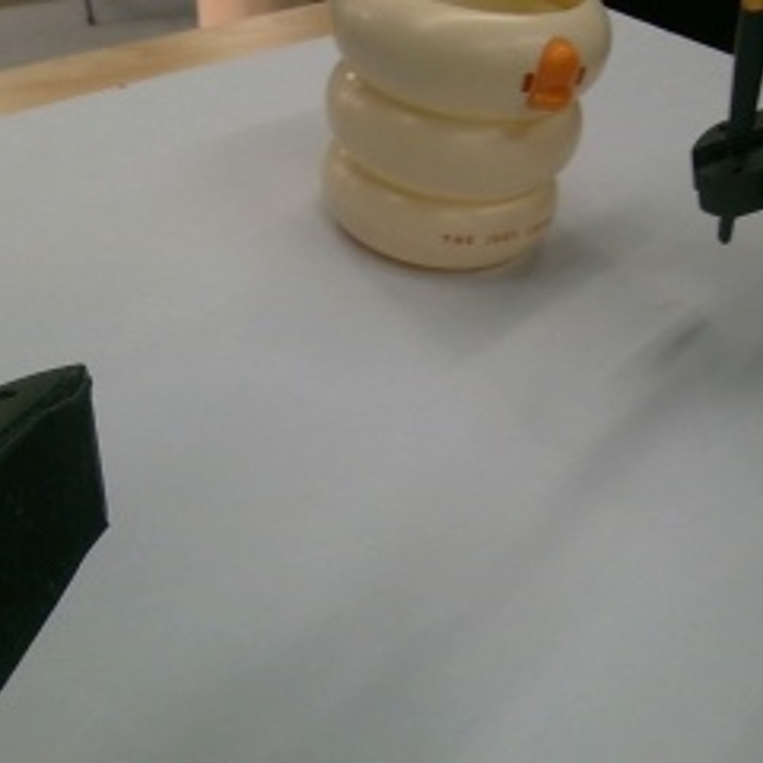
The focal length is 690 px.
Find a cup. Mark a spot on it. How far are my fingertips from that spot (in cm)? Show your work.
Where the fingertips would meet: pixel (430, 394), depth ≈ 11.2 cm
Cup: pixel (465, 144), depth ≈ 24.2 cm
Ahead = object depth - fingertip depth = 24.2 - 11.2 = 13.0 cm
Right of the fingertips ≈ 2.4 cm
Down from the fingertips ≈ -8.5 cm
Distance = sqrt(ahead^2 + right^2 + down^2) = sqrt(13.0^2 + 2.4^2 + (-8.5)^2) = 15.7 cm
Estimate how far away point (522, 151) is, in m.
0.247
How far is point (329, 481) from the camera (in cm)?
20.9
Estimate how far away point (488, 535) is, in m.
0.201
